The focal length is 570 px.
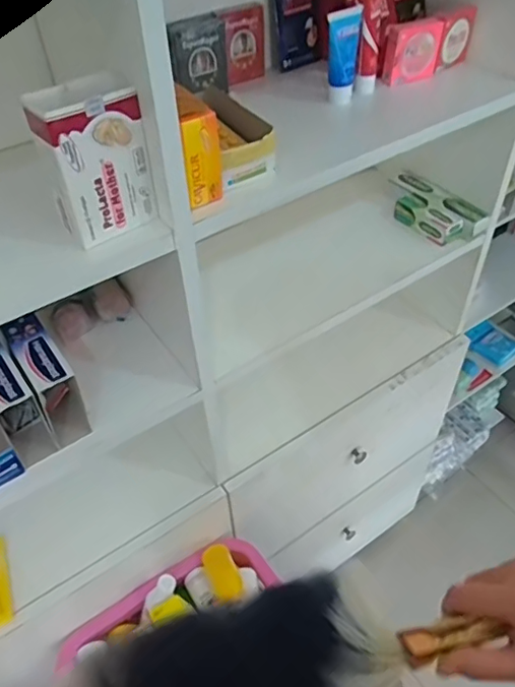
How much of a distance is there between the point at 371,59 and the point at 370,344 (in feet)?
1.76

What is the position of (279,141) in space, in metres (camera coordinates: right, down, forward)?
(0.028, -0.248, 0.702)

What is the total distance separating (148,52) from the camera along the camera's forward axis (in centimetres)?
40.2

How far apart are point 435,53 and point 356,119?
131mm

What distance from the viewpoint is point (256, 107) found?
0.70m

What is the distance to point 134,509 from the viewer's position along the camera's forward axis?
828 millimetres

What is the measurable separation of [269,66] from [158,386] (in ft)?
1.43

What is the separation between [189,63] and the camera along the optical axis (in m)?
0.66

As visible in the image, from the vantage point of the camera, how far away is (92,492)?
32.12 inches

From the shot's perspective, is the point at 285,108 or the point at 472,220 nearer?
the point at 285,108

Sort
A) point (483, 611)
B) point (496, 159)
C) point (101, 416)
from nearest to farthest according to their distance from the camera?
point (483, 611) → point (101, 416) → point (496, 159)

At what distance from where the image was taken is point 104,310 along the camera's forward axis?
735 mm

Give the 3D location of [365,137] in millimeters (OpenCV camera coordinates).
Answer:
(133, -253, 702)

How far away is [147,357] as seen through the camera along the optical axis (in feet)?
2.31

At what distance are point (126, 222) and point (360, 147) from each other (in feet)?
1.13

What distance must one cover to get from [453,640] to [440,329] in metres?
0.73

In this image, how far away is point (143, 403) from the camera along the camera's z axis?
2.180 feet

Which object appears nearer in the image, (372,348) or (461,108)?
(461,108)

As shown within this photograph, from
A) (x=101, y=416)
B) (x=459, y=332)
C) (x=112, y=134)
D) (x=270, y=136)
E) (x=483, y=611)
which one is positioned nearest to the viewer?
(x=483, y=611)

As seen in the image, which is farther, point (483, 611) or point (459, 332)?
point (459, 332)

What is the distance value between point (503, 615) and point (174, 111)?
416mm

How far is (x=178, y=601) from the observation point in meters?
0.76

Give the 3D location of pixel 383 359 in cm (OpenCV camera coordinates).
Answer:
(24.1, 3.0, 108.7)
